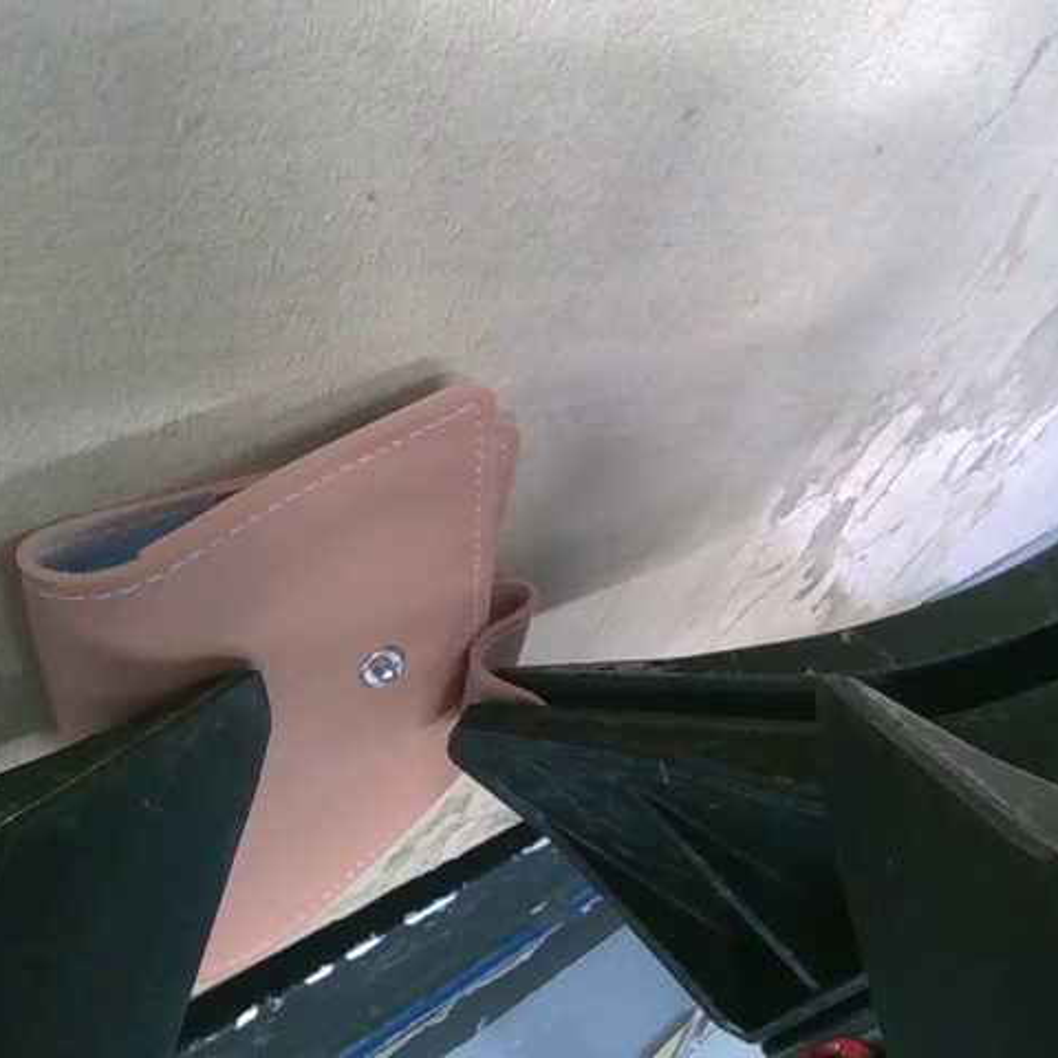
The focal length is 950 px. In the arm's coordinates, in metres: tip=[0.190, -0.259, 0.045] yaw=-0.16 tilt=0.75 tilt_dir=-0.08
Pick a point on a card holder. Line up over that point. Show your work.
Card holder: at (298, 571)
Spot straight below the gripper: (422, 590)
Gap right in the image: about -0.020 m
Gap up in the image: about 0.020 m
Image right, in the arm's axes = (cos(yaw), sin(yaw)) = (cos(-0.16), sin(-0.16)) = (0.987, -0.159)
Image up, in the arm's axes = (-sin(yaw), cos(yaw)) = (0.159, 0.987)
Move = gap right * image right + gap up * image up = -0.020 * (0.987, -0.159) + 0.020 * (0.159, 0.987) = (-0.017, 0.023) m
New position = tip + move = (0.190, -0.259) + (-0.017, 0.023) = (0.173, -0.236) m
Length of the move = sqrt((-0.017)^2 + 0.023^2) = 0.029 m
Lined up to begin with (within 0.02 m)? 0.029 >= 0.02, so no
